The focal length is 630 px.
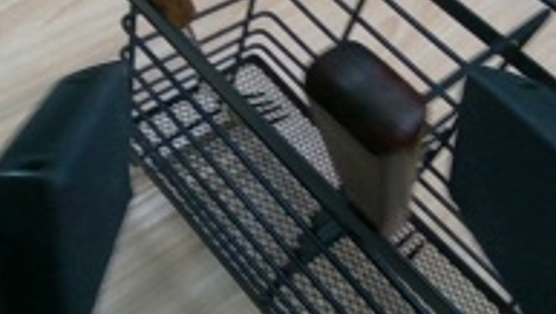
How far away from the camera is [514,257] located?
92 millimetres

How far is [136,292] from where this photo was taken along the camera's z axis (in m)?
0.259

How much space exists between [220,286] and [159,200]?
0.047 meters

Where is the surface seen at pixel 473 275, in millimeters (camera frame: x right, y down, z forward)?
(82, 49, 276)

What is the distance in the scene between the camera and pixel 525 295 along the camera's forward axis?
0.091 m

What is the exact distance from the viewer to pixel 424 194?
12.11 inches

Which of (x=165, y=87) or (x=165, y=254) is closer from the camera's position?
(x=165, y=254)

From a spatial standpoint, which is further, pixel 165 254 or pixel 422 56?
pixel 422 56

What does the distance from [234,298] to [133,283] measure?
4.2cm

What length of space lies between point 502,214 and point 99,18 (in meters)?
0.282

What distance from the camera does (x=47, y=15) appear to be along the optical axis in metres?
0.323

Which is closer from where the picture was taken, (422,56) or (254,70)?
(254,70)

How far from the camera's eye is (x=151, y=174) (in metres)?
0.285

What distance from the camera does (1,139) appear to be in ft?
0.919

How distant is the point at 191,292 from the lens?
10.39 inches

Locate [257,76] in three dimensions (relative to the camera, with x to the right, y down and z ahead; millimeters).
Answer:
(-11, -42, 323)

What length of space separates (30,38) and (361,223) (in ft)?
0.766
